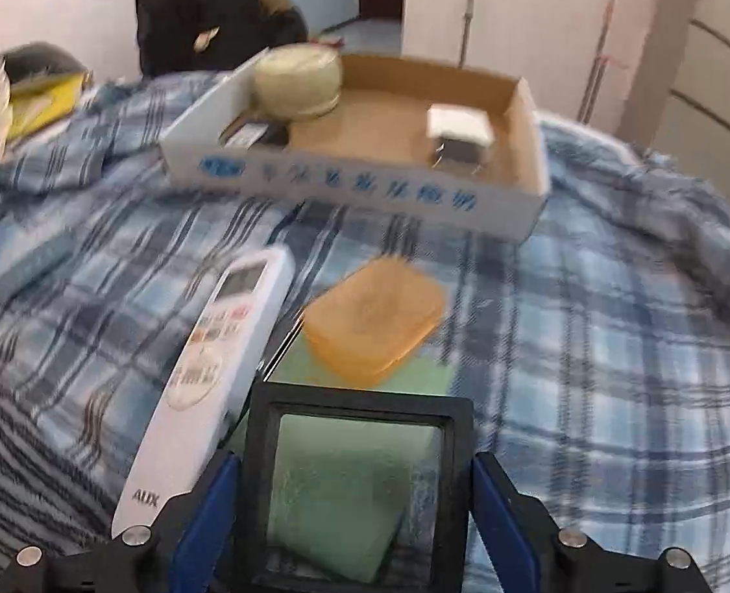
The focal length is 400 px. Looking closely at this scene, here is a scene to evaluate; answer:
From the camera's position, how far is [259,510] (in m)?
0.095

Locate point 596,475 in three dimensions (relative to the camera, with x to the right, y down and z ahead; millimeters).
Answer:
(101, 73, 138)

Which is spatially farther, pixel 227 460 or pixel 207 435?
pixel 207 435

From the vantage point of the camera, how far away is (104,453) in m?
0.132

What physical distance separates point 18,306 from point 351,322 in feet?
0.707

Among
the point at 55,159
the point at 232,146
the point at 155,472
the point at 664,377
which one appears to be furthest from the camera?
the point at 55,159

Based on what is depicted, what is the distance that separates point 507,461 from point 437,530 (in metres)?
0.062

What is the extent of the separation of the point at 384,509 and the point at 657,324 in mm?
196

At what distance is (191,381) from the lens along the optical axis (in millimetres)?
136

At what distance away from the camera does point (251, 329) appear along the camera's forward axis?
0.146 metres

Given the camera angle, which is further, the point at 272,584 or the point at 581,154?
the point at 581,154

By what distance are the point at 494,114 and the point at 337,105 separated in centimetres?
14.0

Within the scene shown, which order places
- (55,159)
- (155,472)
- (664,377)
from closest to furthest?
(155,472) → (664,377) → (55,159)

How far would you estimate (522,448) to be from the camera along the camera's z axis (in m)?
0.147

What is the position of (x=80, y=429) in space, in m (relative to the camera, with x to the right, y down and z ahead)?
(-0.130, 0.056, 0.140)

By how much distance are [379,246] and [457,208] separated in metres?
0.049

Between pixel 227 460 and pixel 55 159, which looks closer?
pixel 227 460

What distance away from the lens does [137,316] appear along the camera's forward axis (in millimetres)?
180

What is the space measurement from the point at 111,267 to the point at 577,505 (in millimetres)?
271

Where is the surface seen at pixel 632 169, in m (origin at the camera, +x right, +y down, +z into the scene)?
(0.225, -0.116, 0.272)

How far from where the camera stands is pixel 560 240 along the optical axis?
0.231m

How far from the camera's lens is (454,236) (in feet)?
0.731

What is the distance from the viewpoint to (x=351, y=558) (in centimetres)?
10.7
